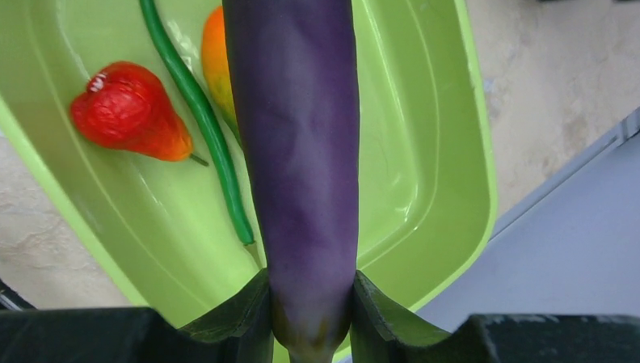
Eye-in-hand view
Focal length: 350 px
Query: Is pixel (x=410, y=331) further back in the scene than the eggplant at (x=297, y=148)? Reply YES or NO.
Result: NO
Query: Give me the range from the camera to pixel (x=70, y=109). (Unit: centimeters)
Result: around 21.3 cm
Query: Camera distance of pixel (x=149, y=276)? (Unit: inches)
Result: around 9.2 in
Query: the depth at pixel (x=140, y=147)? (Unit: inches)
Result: around 8.7 in
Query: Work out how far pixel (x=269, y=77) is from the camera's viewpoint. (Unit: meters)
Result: around 0.092 m
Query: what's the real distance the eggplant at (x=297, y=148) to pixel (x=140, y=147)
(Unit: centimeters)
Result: around 16.7 cm
